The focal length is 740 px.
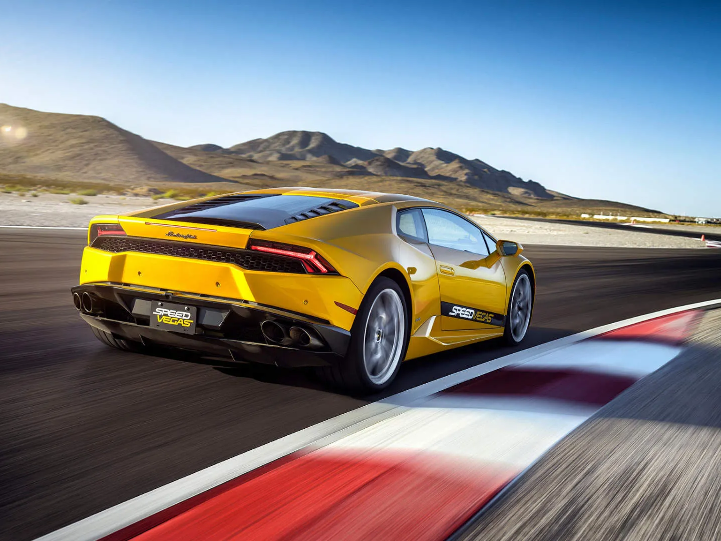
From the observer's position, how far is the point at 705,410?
4.68 m

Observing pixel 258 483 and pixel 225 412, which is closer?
pixel 258 483

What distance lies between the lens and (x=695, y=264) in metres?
18.8

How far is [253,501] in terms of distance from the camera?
2943mm

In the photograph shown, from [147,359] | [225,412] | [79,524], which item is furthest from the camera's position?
[147,359]

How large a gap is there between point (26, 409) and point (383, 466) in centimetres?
199

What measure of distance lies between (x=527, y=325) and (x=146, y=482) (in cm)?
483

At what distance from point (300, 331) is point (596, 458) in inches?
67.3

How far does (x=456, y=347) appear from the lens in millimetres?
6212

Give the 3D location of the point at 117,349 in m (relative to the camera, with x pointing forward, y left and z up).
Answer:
(5.43, 1.77, -0.58)

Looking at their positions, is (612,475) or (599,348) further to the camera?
(599,348)

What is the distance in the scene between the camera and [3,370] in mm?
4719

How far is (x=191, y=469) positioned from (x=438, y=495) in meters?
1.10

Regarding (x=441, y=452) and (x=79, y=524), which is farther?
(x=441, y=452)

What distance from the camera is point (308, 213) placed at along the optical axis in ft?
15.5

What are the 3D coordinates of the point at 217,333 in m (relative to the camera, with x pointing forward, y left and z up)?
(4.28, 0.82, -0.36)

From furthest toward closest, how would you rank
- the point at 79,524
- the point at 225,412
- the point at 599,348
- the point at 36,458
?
the point at 599,348 → the point at 225,412 → the point at 36,458 → the point at 79,524

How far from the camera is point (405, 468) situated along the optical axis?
11.2ft

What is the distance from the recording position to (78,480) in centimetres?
311

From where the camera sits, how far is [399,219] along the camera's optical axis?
17.1ft

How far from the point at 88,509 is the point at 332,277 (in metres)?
1.92

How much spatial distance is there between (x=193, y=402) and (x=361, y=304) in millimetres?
1141

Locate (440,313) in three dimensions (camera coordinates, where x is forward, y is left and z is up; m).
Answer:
(5.43, -0.59, -0.32)
